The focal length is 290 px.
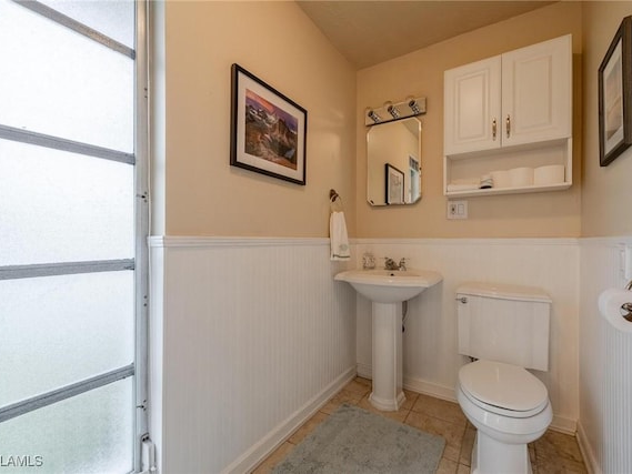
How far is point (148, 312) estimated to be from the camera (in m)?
1.14

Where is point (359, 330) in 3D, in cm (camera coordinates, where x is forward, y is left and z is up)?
(237, -36, -76)

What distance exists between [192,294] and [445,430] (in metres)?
1.62

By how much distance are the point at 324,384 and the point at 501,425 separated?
1.11 m

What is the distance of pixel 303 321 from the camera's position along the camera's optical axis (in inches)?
69.5

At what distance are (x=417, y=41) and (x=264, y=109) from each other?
135cm

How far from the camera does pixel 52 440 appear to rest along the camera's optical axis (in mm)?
962

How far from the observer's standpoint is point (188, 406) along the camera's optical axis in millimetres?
1171

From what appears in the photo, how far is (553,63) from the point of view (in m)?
1.59

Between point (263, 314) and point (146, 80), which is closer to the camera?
point (146, 80)

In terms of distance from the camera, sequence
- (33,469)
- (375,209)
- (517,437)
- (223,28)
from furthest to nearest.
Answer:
(375,209) → (223,28) → (517,437) → (33,469)

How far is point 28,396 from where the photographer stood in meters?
0.91

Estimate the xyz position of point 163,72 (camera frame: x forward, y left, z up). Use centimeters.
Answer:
(111, 57, 62)

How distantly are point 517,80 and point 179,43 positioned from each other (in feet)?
5.92

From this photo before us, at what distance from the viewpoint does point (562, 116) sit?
1577mm

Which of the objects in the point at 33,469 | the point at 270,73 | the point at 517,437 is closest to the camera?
the point at 33,469

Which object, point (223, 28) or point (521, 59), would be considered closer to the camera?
point (223, 28)

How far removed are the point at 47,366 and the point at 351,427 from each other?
1484 mm

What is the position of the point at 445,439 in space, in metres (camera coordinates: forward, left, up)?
(1.60, -0.72, -1.12)

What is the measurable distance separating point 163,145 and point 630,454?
6.37 feet

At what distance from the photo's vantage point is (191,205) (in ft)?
3.92

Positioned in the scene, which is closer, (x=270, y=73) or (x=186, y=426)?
(x=186, y=426)

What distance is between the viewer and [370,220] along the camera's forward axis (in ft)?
7.77
